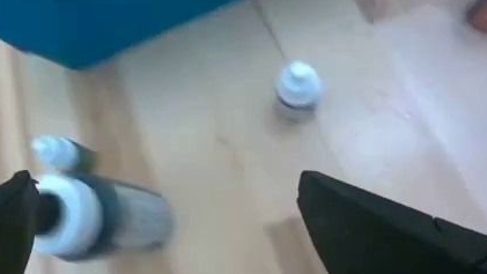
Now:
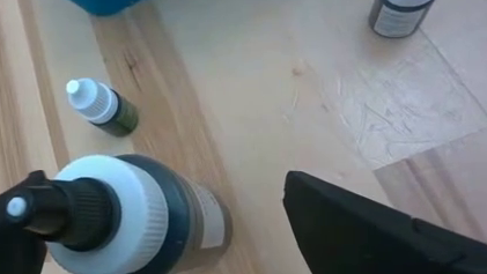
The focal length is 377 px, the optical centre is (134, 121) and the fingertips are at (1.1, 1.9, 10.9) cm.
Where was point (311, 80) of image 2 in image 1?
[231, 147]
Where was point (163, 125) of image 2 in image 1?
[117, 168]
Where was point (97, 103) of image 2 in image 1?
[61, 156]
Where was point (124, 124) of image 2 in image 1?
[83, 169]
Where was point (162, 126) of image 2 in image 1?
[116, 169]
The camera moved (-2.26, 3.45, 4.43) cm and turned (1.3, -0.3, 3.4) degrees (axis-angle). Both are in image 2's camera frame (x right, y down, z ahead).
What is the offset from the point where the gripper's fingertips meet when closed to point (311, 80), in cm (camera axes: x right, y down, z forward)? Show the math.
In image 1: (231, 147)
Lens distortion: small
Corrected for the turn = (231, 147) rotated by (-1.3, 0.3, -3.4) degrees = (235, 150)
Parallax in x = 235 - 311 = -76 px
Pixels from centre = 235 - 134 = 101 px
Depth = (focal length * move right - pixels from centre * move ahead) / parallax = (377 * (-2.26) - 101 * 4.43) / (-76) = (-852.02 - 447.43) / (-76) = -1299.45 / (-76) = 17.1 cm
Right of the camera = (x - centre x) * depth / focal length = (311 - 134) * 17.1 / 377 = 8.0 cm
Down from the camera = (y - centre y) * depth / focal length = (80 - 121) * 17.1 / 377 = -1.9 cm
Offset = (right, down, depth) - fingertips = (8.0, -1.9, 17.1) - (1.1, 1.9, 10.9) = (6.9, -3.8, 6.2) cm
Would the fingertips close on that exact spot? no
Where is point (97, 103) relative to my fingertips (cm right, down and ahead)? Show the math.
In image 1: (61, 156)
Lens distortion: small
Corrected for the turn = (61, 156) rotated by (-1.3, 0.3, -3.4) degrees = (65, 169)
Parallax in y = 169 - 103 = 66 px
Pixels from centre = 169 - 121 = 48 px
Depth = (focal length * move down - pixels from centre * move ahead) / parallax = (377 * 3.45 - 48 * 4.43) / 66 = (1300.65 - 212.64) / 66 = 1088.01 / 66 = 16.5 cm
Right of the camera = (x - centre x) * depth / focal length = (97 - 134) * 16.5 / 377 = -1.6 cm
Down from the camera = (y - centre y) * depth / focal length = (103 - 121) * 16.5 / 377 = -0.8 cm
Offset = (right, down, depth) - fingertips = (-1.6, -0.8, 16.5) - (1.1, 1.9, 10.9) = (-2.7, -2.7, 5.6) cm
Would the fingertips close on that exact spot? no
